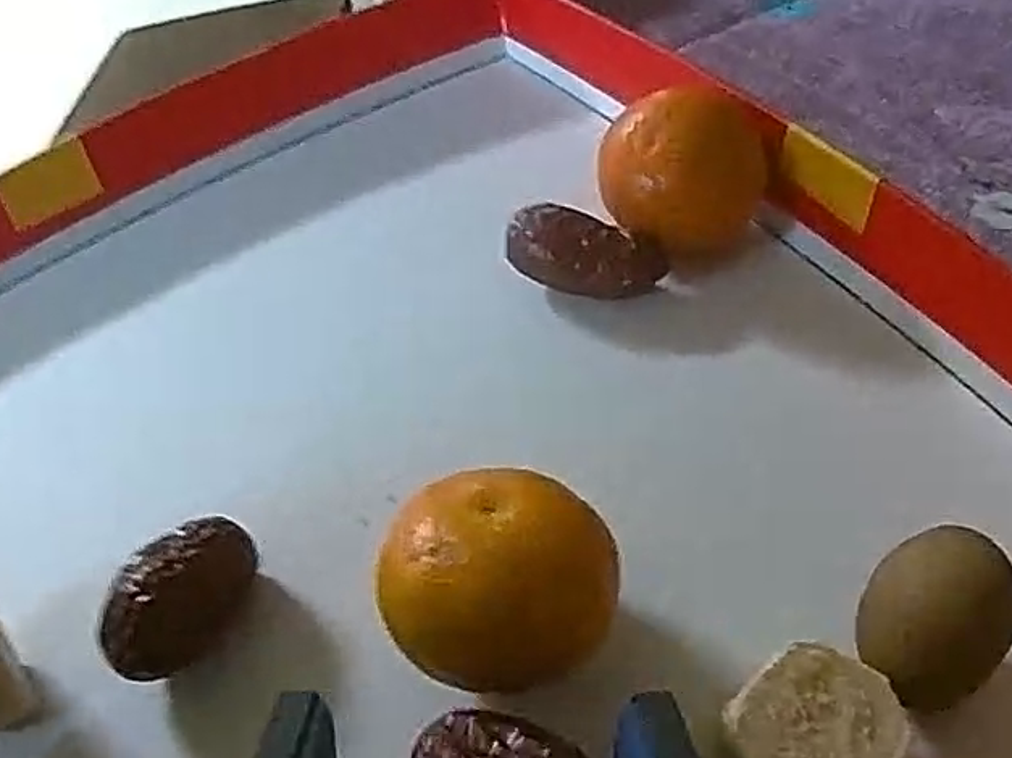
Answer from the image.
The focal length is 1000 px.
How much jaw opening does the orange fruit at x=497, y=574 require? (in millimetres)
33

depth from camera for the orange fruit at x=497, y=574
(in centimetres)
12.8

